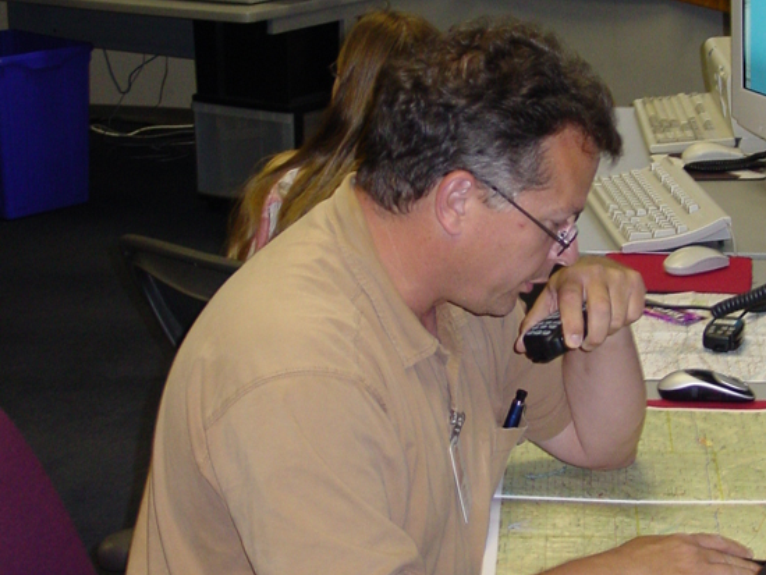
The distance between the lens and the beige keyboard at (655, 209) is 3.050 m.
